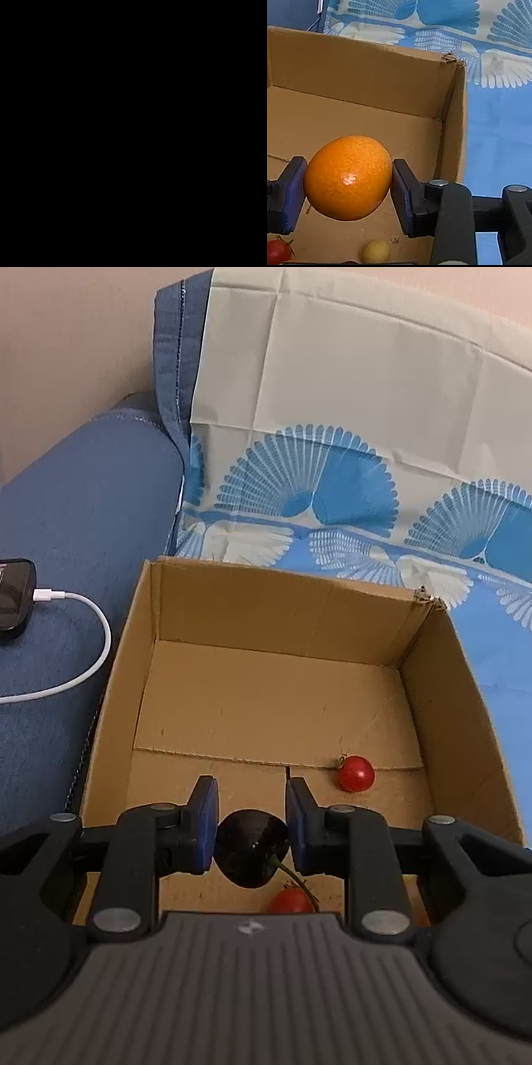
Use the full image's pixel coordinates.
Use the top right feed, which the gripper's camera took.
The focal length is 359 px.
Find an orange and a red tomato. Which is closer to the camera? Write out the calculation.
Orange: at (348, 177), depth: about 12.5 cm
Red tomato: at (277, 252), depth: about 29.5 cm
Depths: 12.5 < 29.5
Closer: orange
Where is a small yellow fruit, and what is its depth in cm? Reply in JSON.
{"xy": [376, 251], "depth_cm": 30.6}
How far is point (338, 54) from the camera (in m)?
0.480
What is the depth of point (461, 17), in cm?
68.7
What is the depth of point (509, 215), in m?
0.080
